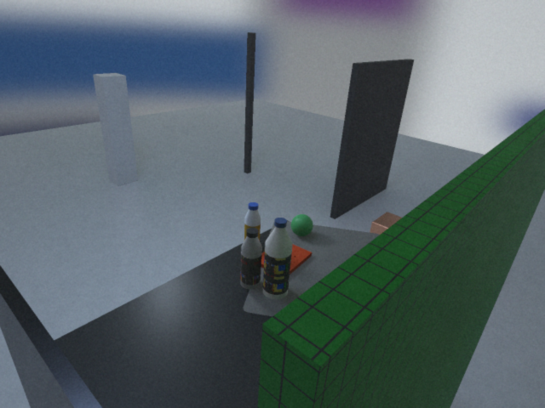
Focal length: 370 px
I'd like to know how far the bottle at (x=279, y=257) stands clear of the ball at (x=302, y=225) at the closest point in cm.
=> 23.6 centimeters
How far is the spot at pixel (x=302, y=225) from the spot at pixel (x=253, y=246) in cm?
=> 30.6 centimeters
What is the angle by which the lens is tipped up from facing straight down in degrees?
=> 63 deg
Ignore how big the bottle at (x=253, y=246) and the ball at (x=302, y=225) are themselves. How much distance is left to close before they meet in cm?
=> 24.6 centimeters
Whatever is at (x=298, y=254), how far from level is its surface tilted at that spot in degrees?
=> 0 deg
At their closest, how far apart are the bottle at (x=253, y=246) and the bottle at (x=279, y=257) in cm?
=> 1.2 centimeters
